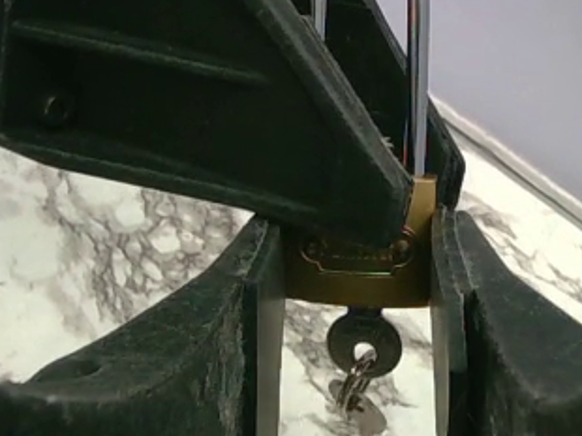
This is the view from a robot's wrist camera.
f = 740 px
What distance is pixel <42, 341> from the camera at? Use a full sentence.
The estimated depth of pixel <42, 341> from the camera is 20.4 inches.
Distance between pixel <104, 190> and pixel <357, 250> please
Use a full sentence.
Pixel <104, 190> and pixel <357, 250> are 20.6 inches apart.
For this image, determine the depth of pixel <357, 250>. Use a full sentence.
The z-distance from the camera to pixel <357, 250> is 5.6 inches.
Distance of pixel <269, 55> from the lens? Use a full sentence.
The z-distance from the camera to pixel <269, 55> is 5.2 inches.
